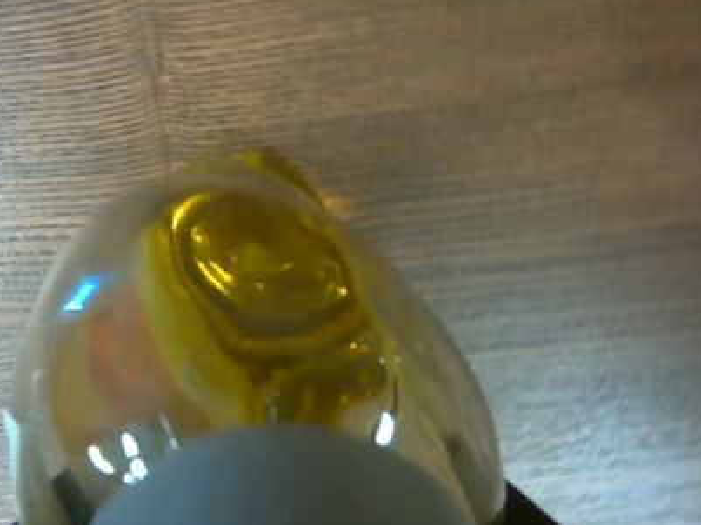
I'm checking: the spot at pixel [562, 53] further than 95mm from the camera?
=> Yes
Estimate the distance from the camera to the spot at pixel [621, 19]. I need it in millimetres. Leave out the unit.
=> 179
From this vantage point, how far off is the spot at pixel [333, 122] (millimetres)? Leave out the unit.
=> 172
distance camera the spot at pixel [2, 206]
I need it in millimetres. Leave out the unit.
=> 160
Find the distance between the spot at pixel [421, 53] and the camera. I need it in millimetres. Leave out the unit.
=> 172
